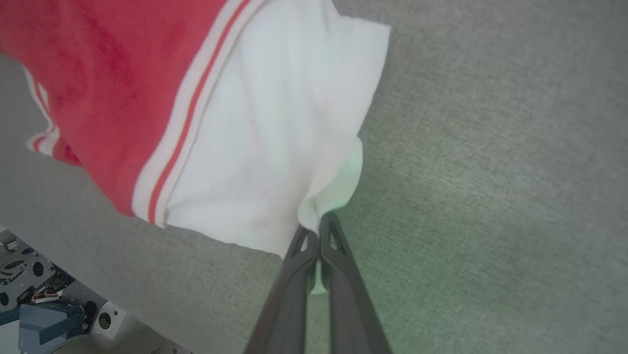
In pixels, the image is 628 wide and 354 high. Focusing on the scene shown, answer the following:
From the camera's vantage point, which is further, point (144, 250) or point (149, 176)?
point (144, 250)

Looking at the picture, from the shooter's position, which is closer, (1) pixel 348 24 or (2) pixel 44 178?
(1) pixel 348 24

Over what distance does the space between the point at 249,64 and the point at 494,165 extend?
0.123 m

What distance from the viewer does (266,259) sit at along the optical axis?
13.4 cm

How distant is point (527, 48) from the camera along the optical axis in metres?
0.110

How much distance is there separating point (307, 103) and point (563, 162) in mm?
123

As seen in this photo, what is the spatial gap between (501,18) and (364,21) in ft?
0.213

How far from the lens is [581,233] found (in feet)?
0.359

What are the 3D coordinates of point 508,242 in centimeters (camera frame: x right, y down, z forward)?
(9.4, 3.2, 11.4)

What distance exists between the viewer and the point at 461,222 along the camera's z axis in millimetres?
117

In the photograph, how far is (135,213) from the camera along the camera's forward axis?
0.121 metres

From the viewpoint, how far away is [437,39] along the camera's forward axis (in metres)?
0.115

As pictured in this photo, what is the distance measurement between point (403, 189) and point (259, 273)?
0.294ft

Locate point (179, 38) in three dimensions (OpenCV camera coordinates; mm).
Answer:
(-63, -65, 113)

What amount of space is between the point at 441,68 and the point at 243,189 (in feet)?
0.364

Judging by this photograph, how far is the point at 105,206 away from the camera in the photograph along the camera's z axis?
0.154 m

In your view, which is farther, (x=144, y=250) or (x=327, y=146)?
(x=144, y=250)

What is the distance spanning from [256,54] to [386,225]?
0.332 feet

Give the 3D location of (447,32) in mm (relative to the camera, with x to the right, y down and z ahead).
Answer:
(65, -69, 114)

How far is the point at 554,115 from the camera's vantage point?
0.109 meters

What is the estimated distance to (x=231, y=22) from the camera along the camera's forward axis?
107 mm
